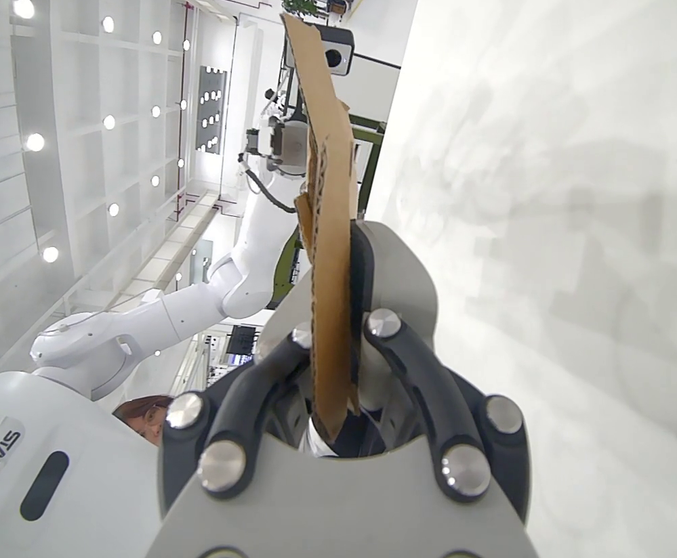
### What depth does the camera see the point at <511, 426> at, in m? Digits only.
0.067

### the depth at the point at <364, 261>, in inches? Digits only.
3.7

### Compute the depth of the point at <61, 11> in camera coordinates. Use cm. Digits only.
374.1

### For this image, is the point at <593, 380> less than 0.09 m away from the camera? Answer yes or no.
No.

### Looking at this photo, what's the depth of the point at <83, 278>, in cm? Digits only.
483.9

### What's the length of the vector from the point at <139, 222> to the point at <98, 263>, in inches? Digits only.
46.5

